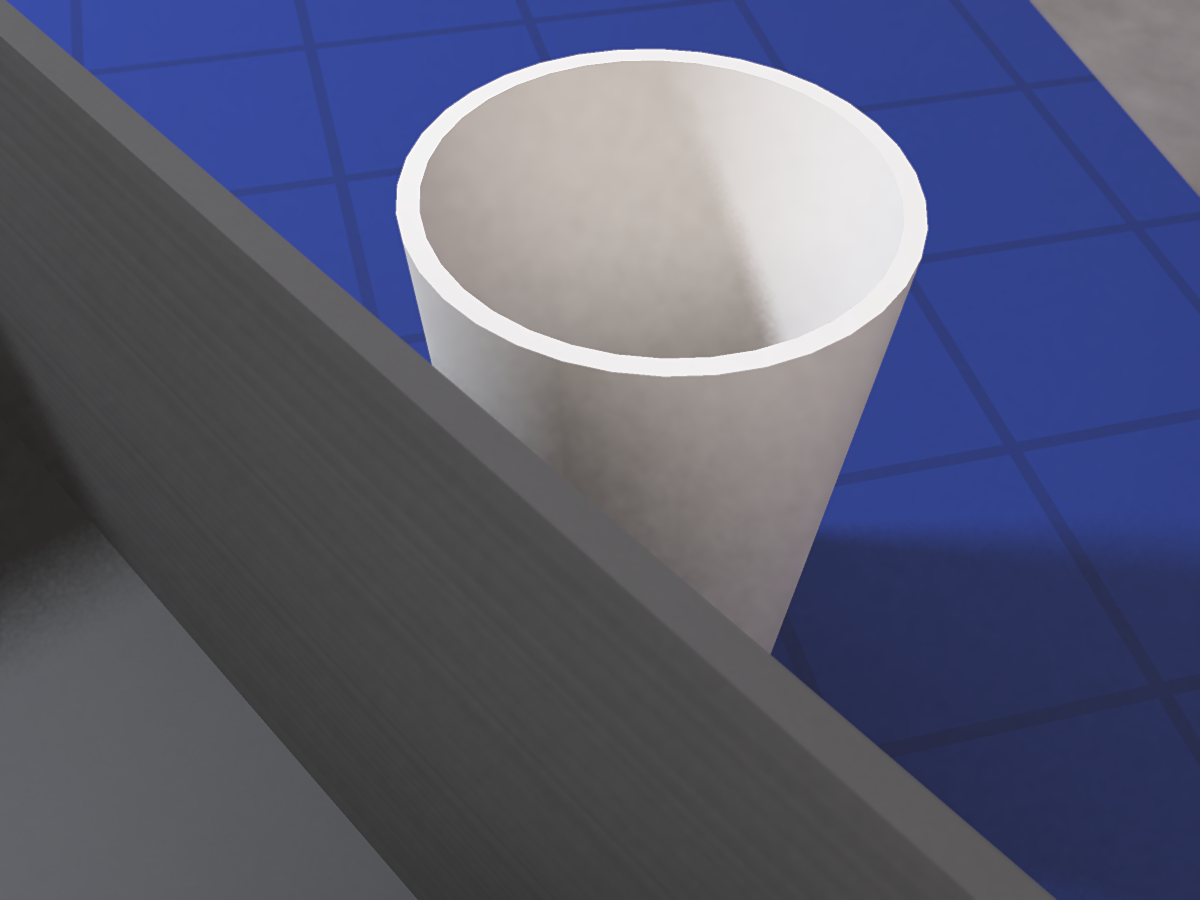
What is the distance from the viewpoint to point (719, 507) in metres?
0.195

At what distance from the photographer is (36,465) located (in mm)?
286

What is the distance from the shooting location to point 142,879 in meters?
0.228

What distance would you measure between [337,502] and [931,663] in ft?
0.443

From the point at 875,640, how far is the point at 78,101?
0.164 metres

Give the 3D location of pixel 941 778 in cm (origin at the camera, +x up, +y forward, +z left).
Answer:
(-5.5, 24.6, -5.7)

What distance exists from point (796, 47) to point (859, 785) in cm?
32.1

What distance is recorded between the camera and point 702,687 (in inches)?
4.68

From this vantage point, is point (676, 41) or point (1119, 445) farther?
point (676, 41)

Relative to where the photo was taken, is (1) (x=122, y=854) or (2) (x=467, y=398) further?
(1) (x=122, y=854)

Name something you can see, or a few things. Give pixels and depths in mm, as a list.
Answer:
- cup [669,265]: 240 mm

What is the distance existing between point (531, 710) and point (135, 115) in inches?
3.11

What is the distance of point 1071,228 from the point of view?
0.348 m

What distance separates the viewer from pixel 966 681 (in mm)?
260

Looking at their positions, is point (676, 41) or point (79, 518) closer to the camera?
point (79, 518)

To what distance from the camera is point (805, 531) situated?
0.217 metres

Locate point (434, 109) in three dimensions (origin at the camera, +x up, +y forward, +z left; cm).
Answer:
(8.6, 37.6, 4.2)

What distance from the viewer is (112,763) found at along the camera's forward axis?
242 mm
